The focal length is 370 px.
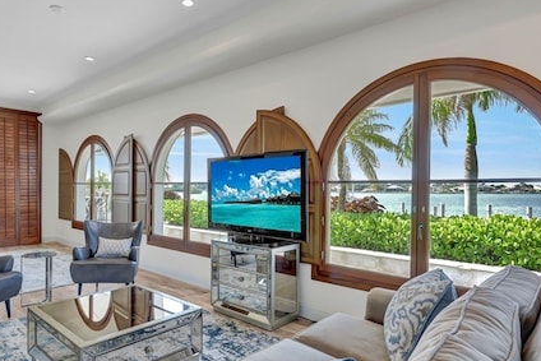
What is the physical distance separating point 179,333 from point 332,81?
2.61m

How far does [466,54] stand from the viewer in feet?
9.67

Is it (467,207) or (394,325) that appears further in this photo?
(467,207)

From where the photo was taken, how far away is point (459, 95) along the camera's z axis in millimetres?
3089

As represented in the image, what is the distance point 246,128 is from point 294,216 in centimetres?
130

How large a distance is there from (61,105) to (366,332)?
6.58m

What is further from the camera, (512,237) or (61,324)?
(512,237)

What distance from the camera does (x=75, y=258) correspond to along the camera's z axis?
402 cm

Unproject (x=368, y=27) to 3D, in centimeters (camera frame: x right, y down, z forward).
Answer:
(82, -132, 337)

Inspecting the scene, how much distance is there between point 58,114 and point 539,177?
713 cm

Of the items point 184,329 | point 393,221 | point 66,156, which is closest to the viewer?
point 184,329

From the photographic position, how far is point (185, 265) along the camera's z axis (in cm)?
489

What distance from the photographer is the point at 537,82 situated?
2685 mm

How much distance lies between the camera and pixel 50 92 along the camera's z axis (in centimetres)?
634

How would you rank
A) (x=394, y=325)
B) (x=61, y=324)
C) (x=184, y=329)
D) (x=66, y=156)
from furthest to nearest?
(x=66, y=156), (x=184, y=329), (x=61, y=324), (x=394, y=325)

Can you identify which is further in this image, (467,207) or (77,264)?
(77,264)

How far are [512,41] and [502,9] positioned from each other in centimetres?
24

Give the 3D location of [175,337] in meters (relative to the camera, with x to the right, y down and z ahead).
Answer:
(-0.72, 1.19, 2.67)

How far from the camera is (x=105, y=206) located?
6.75m

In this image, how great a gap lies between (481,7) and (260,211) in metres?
2.38

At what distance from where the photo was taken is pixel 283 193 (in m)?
3.56

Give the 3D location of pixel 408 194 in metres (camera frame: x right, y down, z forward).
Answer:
(1.14, 0.13, 3.26)

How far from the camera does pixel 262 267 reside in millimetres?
3503
